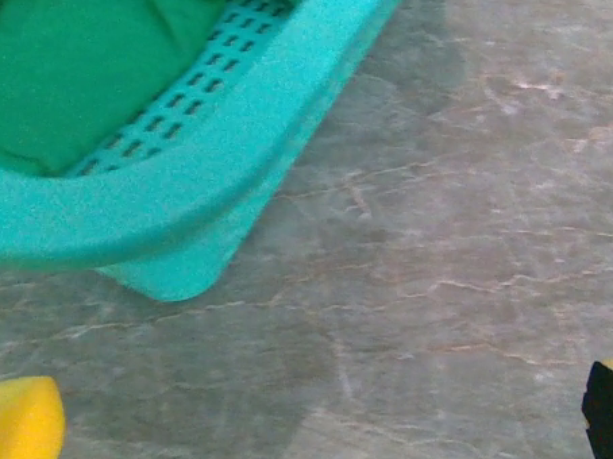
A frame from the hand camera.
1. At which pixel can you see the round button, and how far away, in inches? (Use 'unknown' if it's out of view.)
unknown
2. Are my fingertips within 5 inches of the basket at pixel <296, 97>? (Use 'unknown' if it's out of view.)
Yes
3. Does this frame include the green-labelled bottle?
No
4. Is the gripper going to be short of the crumpled green shirt at pixel <38, 43> even after moving 10 inches in the direction it points? (Use 'unknown' if it's out of view.)
No
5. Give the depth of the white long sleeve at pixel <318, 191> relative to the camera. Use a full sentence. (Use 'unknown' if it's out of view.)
unknown
